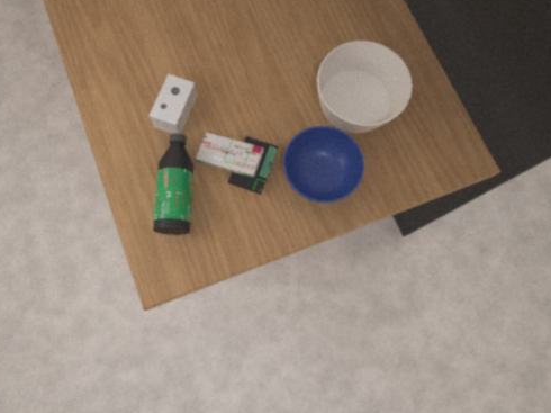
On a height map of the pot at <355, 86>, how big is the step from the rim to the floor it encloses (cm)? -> About 6.4 cm
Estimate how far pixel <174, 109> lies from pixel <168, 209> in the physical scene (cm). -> About 18.4 cm
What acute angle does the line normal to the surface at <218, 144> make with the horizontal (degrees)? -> About 80 deg
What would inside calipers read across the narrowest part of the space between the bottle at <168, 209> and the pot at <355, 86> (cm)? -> About 24.1 cm
